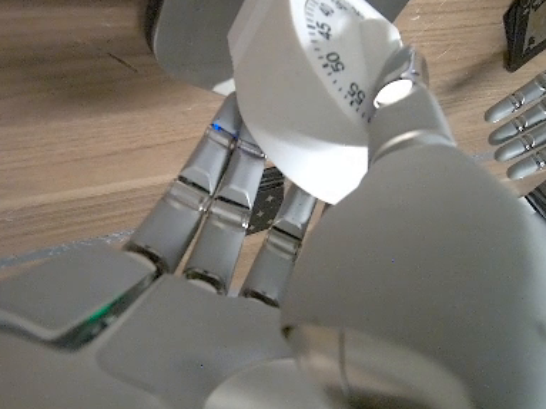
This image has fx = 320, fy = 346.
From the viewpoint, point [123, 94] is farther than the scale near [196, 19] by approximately 5 cm.
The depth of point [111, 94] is 24 cm.
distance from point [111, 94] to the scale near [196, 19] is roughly 9 cm
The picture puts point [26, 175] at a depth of 26 cm.
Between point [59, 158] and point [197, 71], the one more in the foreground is point [197, 71].
